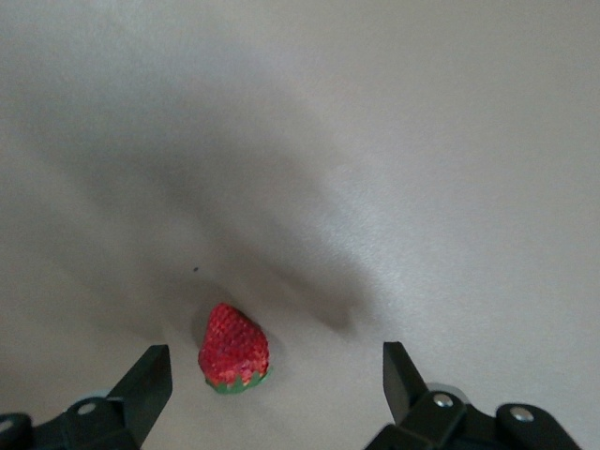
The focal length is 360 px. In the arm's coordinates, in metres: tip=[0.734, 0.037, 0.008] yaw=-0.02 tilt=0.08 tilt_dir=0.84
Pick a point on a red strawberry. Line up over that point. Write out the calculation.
Red strawberry: at (234, 352)
Where the gripper would land: (278, 348)
Offset right in the image: about -0.018 m
Offset up in the image: about 0.008 m
Image right, in the arm's axes = (cos(yaw), sin(yaw)) = (cos(-0.02), sin(-0.02)) = (1.000, -0.020)
Image up, in the arm's axes = (-sin(yaw), cos(yaw)) = (0.020, 1.000)
Move = offset right * image right + offset up * image up = -0.018 * (1.000, -0.020) + 0.008 * (0.020, 1.000) = (-0.018, 0.008) m
New position = tip + move = (0.734, 0.037) + (-0.018, 0.008) = (0.716, 0.045) m
Distance to move = sqrt((-0.018)^2 + 0.008^2) = 0.01970 m
Lined up already (within 0.02 m)? 0.01970 < 0.02, so yes
